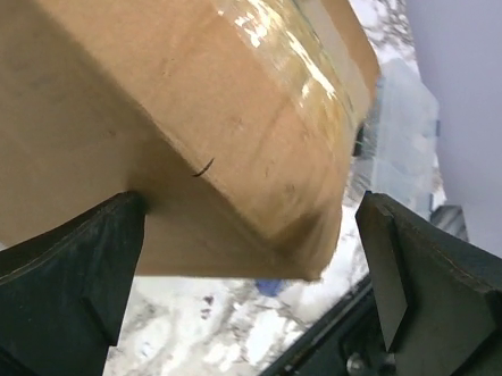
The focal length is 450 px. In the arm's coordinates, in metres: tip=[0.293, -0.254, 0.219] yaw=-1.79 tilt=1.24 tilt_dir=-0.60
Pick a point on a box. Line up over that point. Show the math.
Box: pixel (110, 39)
Where the gripper would land: (251, 202)
Offset right in the image ≈ -0.060 m
Offset up in the image ≈ 0.035 m
Image right, in the arm's axes = (cos(yaw), sin(yaw)) = (cos(-1.79), sin(-1.79)) = (-0.217, -0.976)
Image up, in the arm's axes = (-sin(yaw), cos(yaw)) = (0.976, -0.217)
Move = offset right × image right + offset up × image up = -0.060 × (-0.217, -0.976) + 0.035 × (0.976, -0.217) = (0.047, 0.051) m
Goal = tip + move = (0.293, -0.254) + (0.047, 0.051) = (0.340, -0.203) m
Length of the move = √(0.047² + 0.051²) = 0.069 m
Already lined up (within 0.02 m)? 0.069 ≥ 0.02, so no
